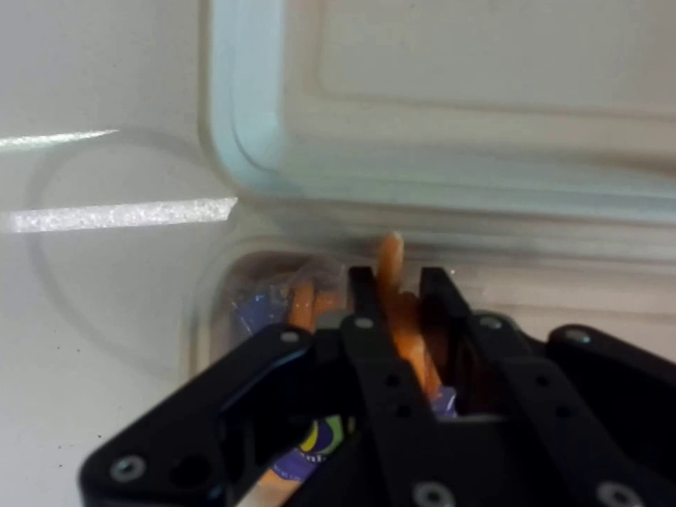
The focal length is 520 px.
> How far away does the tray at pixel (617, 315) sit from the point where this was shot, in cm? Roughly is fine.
22
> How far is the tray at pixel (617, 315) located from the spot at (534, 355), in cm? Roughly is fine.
12
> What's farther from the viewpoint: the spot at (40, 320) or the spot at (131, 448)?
spot at (40, 320)
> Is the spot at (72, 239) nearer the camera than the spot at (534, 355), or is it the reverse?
spot at (534, 355)
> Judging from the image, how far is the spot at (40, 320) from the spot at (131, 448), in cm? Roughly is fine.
16
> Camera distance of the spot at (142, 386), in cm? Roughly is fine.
22
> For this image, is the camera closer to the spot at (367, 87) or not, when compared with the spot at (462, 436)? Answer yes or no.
no
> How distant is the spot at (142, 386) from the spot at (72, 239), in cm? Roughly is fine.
7
